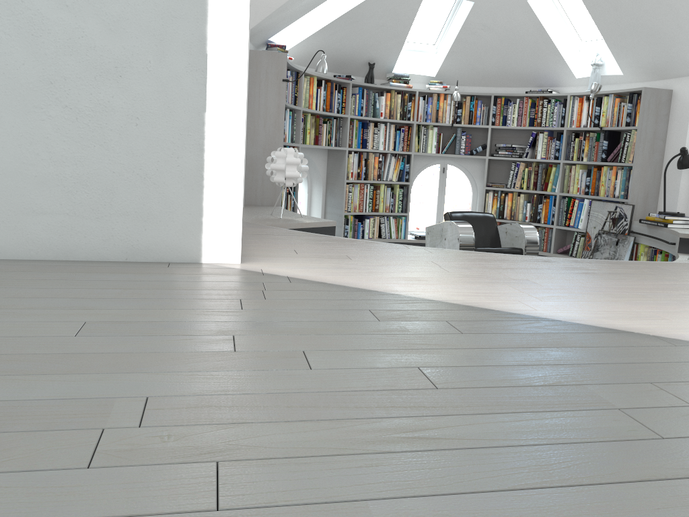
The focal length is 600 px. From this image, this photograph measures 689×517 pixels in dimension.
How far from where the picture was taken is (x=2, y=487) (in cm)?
84

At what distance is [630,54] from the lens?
6.22 metres

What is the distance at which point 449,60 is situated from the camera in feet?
24.0

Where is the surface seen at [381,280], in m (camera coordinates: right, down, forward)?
(0.15, 0.16, 2.41)

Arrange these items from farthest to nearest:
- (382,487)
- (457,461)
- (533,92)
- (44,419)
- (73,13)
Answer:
(533,92) → (73,13) → (44,419) → (457,461) → (382,487)

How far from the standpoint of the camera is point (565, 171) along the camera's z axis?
23.0 ft

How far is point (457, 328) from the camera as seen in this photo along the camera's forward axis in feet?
5.82

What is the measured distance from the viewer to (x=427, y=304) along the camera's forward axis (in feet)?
6.71

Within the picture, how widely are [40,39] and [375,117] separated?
5.31 m

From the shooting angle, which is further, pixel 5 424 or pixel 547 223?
pixel 547 223

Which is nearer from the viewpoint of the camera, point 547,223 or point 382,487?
point 382,487

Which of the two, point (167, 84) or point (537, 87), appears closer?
point (167, 84)

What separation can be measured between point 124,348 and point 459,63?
6705 mm

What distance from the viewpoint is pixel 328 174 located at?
7.33 metres

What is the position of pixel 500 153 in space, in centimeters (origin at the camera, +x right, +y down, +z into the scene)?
(194, -108, 744)

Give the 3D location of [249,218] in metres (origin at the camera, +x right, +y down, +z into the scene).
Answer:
(-0.69, -0.16, 4.33)

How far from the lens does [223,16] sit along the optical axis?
2.42 m

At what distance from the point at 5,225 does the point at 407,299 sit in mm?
1613

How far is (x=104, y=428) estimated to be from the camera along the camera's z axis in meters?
1.03

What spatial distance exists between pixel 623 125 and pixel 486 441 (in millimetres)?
6204

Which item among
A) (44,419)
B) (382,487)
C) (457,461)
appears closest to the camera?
(382,487)

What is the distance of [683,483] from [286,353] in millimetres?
862

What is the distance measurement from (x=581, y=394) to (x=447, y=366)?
0.99ft
